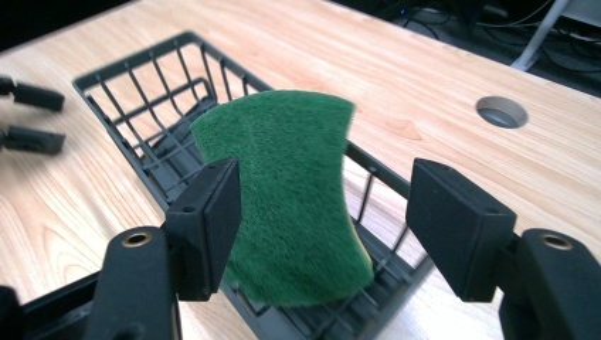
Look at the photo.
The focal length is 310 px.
closer to viewer the spot at (464, 187) vs the green scouring sponge at pixel (291, 197): The spot at (464, 187)
the spot at (98, 75) depth (from camera): 20.7 centimeters
estimated depth of the spot at (362, 81): 35.4 centimeters
